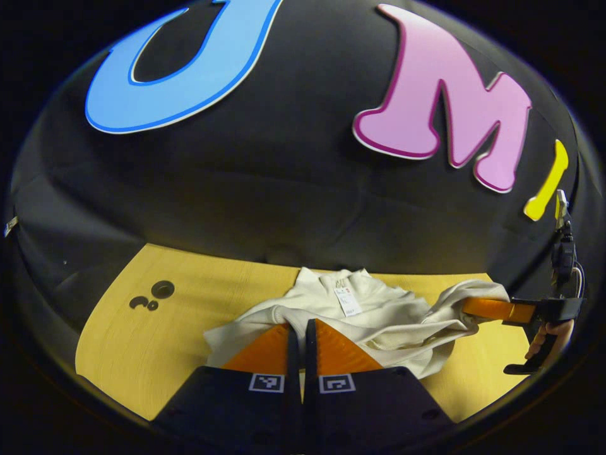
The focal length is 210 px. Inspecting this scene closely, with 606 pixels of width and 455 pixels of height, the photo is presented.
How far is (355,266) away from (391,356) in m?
0.28

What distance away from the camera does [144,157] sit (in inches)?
8.04

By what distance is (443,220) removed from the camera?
28.8 centimetres

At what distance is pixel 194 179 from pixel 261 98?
0.487 ft

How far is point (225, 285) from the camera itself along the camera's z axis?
1.219 feet

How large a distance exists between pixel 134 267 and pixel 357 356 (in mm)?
507

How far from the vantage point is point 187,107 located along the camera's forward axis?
0.16 m

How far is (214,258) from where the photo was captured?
426 millimetres

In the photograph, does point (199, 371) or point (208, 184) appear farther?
point (208, 184)

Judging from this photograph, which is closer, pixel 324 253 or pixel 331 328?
pixel 331 328

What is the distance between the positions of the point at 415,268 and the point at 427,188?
261 millimetres

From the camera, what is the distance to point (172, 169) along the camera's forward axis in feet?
0.74

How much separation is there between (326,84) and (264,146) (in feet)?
0.35

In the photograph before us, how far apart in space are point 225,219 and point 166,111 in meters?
0.20

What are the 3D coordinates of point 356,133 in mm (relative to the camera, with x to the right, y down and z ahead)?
(56, -114, 188)

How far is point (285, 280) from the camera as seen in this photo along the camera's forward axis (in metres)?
0.40

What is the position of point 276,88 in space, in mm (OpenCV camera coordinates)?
(-28, -162, 159)

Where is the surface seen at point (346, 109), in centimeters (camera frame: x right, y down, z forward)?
(4.5, -14.2, 17.5)

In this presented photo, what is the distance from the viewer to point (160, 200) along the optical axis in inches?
10.50

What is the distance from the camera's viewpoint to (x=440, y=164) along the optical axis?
0.21m

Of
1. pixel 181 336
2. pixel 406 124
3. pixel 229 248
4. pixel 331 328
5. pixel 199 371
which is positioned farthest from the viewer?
pixel 229 248

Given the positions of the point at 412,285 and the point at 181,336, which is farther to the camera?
the point at 412,285

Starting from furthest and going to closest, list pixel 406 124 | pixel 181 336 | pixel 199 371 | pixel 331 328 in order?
pixel 181 336 > pixel 406 124 > pixel 331 328 > pixel 199 371
